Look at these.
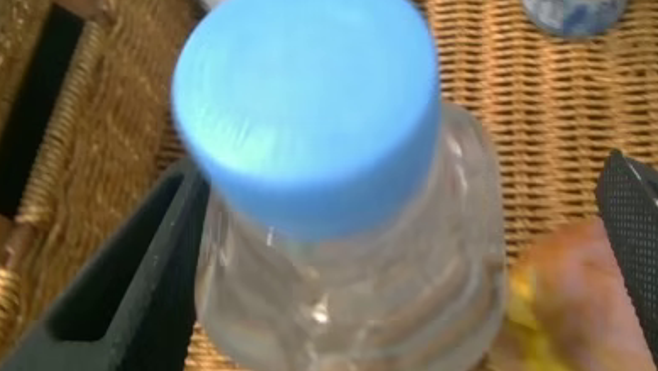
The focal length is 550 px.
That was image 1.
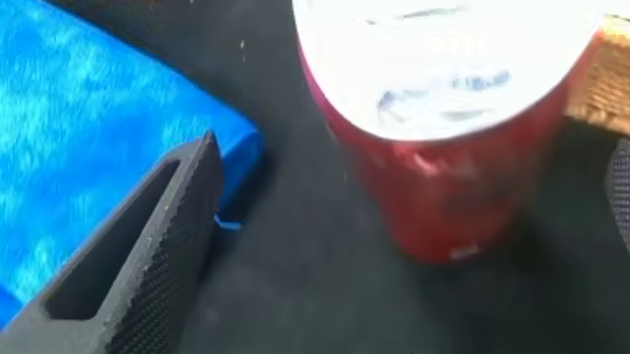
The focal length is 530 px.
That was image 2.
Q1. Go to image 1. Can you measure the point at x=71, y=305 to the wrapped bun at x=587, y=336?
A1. Approx. 139 mm.

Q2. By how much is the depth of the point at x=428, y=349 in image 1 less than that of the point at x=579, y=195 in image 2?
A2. 116 mm.

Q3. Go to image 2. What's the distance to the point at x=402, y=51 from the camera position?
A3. Approx. 90 mm.

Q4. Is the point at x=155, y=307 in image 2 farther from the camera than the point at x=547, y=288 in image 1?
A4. No.

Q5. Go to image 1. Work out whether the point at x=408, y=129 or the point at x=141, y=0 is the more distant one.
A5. The point at x=141, y=0.

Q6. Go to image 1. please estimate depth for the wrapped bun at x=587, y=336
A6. Approx. 158 mm.

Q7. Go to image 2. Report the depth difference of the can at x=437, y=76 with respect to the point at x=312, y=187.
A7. Approx. -149 mm.

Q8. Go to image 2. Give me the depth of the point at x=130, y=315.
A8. Approx. 86 mm.

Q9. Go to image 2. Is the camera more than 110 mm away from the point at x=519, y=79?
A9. No.

